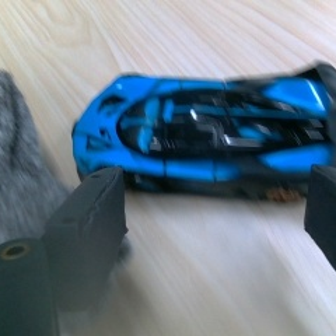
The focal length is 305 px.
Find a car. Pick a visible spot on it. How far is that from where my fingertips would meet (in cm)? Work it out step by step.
Where the fingertips would meet: at (213, 185), depth ≈ 11.2 cm
Car: at (209, 137), depth ≈ 14.9 cm
Ahead = object depth - fingertip depth = 14.9 - 11.2 = 3.7 cm
Right of the fingertips ≈ 0.1 cm
Down from the fingertips ≈ -2.1 cm
Straight-line distance = √(ahead² + right² + down²) = √(3.7² + 0.1² + (-2.1)²) = 4.3 cm
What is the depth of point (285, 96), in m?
0.154
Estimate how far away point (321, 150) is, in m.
0.140
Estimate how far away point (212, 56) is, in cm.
21.2
